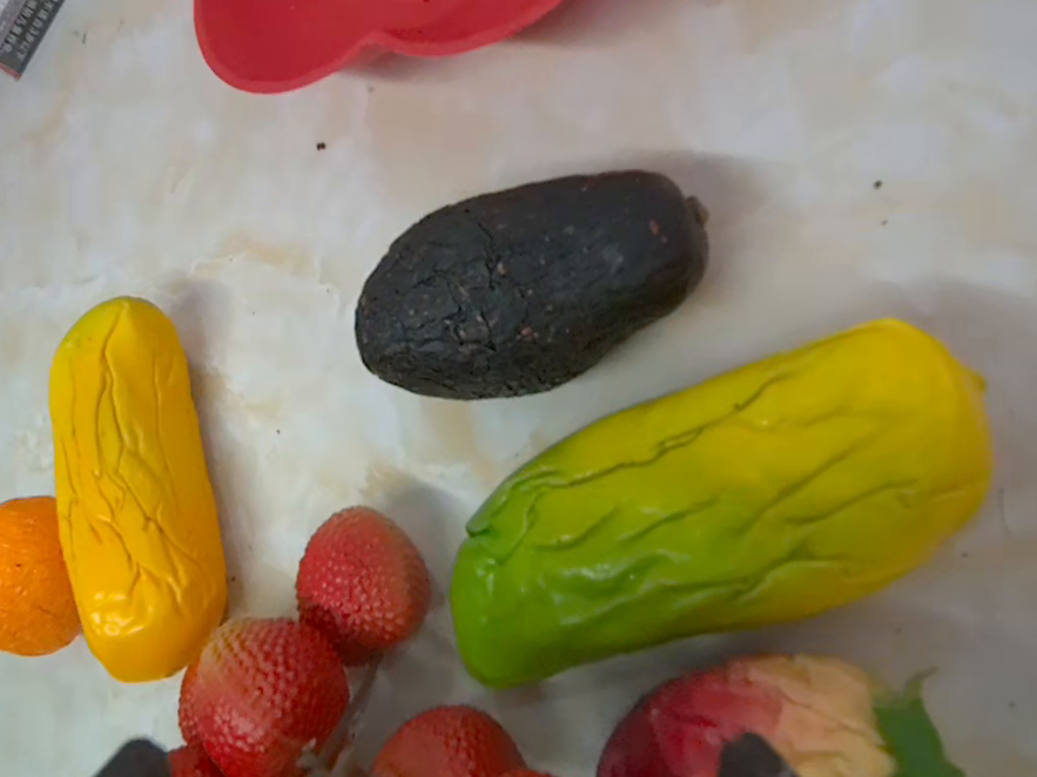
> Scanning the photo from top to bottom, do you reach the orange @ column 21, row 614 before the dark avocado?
no
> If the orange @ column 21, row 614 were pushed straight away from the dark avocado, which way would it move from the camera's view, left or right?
left
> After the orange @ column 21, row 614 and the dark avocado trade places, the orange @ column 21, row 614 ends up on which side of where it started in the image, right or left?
right
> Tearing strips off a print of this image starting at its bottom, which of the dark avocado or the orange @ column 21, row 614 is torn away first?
the orange
